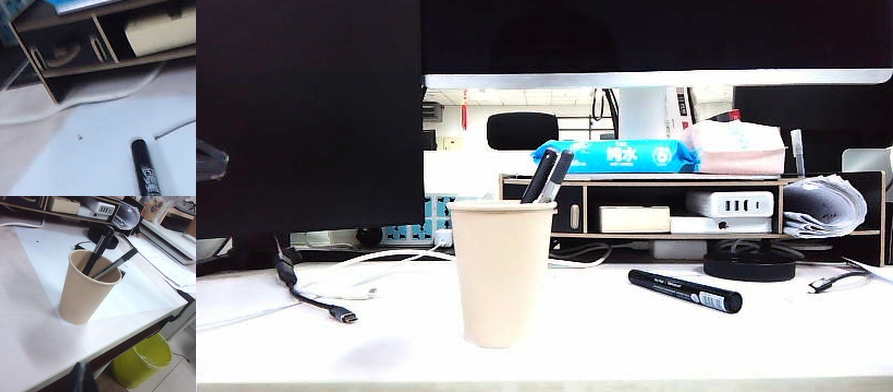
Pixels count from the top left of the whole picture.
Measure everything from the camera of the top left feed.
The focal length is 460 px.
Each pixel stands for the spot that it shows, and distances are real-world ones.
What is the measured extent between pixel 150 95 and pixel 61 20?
0.126 meters

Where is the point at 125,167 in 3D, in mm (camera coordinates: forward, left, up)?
(425, -25, -63)

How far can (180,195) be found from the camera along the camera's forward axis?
36.6cm

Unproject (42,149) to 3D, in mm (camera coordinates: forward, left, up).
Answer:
(514, 59, -55)

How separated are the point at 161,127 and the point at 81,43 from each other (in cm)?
13.2

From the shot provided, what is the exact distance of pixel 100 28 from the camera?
0.485 m

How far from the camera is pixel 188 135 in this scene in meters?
0.421

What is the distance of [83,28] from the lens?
49.4 cm

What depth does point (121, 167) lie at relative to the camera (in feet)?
1.404

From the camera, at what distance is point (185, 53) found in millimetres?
468

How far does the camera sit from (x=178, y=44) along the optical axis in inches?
18.60

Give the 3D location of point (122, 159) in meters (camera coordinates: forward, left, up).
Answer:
(0.437, -0.023, -0.057)

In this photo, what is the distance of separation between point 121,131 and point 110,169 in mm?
54

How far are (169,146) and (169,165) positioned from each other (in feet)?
0.082

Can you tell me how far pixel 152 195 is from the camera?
358 millimetres

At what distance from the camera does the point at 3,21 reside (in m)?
0.797

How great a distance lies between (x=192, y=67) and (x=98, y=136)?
132 millimetres
